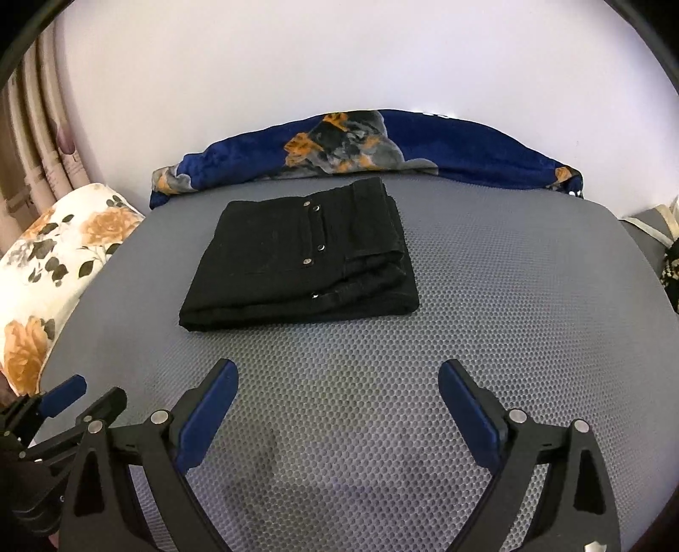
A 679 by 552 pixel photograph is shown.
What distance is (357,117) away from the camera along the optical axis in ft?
1.308

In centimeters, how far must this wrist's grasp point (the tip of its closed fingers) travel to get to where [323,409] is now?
9.3

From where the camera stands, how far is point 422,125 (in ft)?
1.243

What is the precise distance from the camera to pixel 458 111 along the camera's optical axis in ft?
1.282

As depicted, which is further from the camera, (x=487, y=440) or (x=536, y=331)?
(x=536, y=331)

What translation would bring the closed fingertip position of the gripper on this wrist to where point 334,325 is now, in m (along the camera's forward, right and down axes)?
(0.122, -0.005, 0.000)

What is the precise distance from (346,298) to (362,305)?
1.7cm

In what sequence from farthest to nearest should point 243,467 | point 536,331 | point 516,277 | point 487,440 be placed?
point 516,277
point 536,331
point 243,467
point 487,440

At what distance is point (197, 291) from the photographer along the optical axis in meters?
0.265

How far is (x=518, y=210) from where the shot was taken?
1.118 feet

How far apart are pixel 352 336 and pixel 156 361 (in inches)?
8.81

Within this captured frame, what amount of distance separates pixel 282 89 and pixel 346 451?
0.609m

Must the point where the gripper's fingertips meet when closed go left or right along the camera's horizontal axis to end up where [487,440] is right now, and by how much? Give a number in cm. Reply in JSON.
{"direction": "right", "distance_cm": 4.6}

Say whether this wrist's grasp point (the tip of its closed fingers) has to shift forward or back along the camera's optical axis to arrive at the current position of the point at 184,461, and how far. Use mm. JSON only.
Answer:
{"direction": "back", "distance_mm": 71}

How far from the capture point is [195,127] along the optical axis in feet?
1.627

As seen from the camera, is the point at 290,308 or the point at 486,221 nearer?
the point at 290,308

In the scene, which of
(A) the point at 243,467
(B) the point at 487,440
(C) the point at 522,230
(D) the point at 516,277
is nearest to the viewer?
(B) the point at 487,440

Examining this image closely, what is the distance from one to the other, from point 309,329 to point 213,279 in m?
0.127

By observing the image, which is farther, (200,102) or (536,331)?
(200,102)

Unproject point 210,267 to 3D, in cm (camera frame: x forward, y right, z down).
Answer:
(29.0, -15.6, -2.5)

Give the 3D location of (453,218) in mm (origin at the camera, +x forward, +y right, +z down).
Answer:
(340, 165, -100)

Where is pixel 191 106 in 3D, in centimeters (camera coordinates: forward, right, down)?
(45.5, -36.6, -44.9)

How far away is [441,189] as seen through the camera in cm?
39.9

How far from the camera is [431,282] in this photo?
267 millimetres

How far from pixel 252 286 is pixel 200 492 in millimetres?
209

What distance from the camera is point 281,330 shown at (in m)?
0.253

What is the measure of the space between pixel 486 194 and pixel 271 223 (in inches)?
13.98
